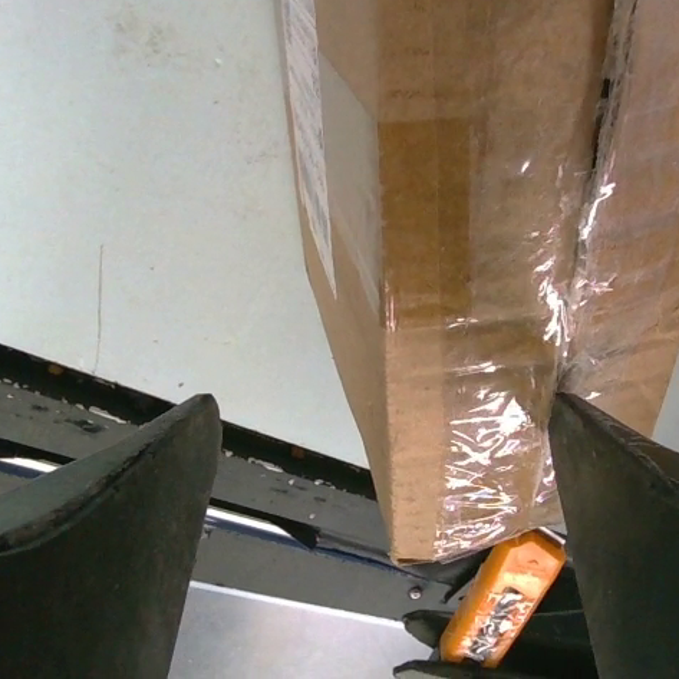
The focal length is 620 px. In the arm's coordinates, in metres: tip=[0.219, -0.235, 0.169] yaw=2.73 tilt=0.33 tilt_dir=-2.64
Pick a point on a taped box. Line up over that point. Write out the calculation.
Taped box: pixel (517, 118)
Spot straight below the gripper: (383, 409)
Gap right in the image ≈ 0.021 m
Gap up in the image ≈ 0.071 m
Image right, in the arm's axes = (cos(yaw), sin(yaw)) = (cos(2.73), sin(2.73)) = (-0.916, 0.400)
Image up, in the arm's axes = (-sin(yaw), cos(yaw)) = (-0.400, -0.916)
Move = gap right × image right + gap up × image up = 0.021 × (-0.916, 0.400) + 0.071 × (-0.400, -0.916) = (-0.048, -0.057) m
Target = tip + move = (0.219, -0.235) + (-0.048, -0.057) = (0.171, -0.292) m
Length of the move = √((-0.048)² + (-0.057)²) = 0.075 m
Lined up already (within 0.02 m)? 0.075 ≥ 0.02, so no
